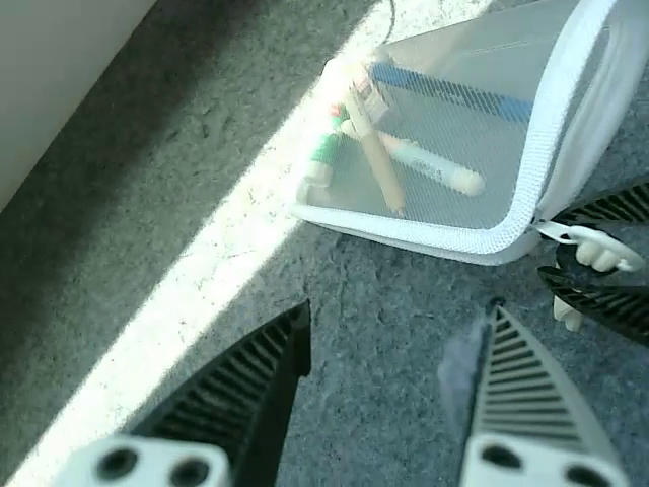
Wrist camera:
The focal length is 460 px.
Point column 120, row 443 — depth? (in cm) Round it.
8 cm.
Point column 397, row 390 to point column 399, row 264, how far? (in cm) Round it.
8 cm.
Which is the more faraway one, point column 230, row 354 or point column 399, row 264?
Point column 399, row 264.
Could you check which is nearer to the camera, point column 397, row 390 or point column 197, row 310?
Point column 397, row 390.
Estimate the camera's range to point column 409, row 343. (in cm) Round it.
31 cm.
